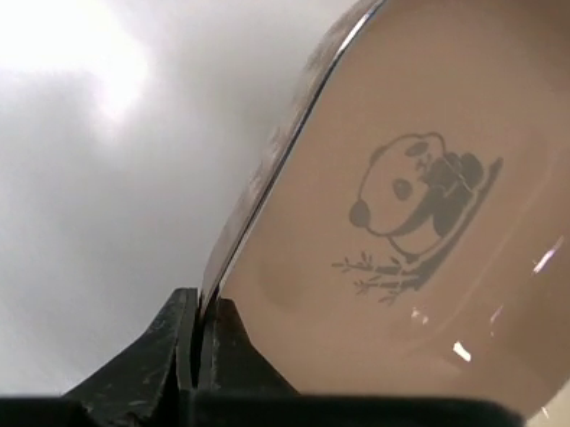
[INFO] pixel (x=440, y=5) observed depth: 173 millimetres
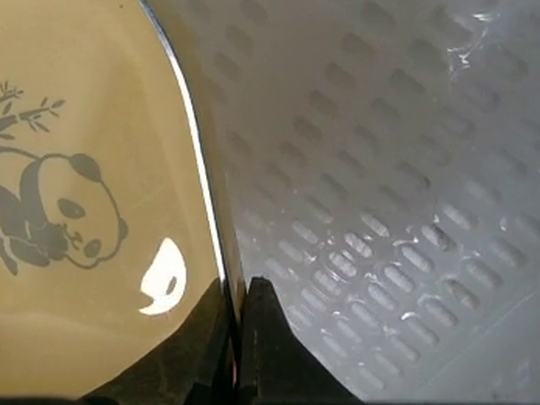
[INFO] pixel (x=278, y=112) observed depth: 180 millimetres
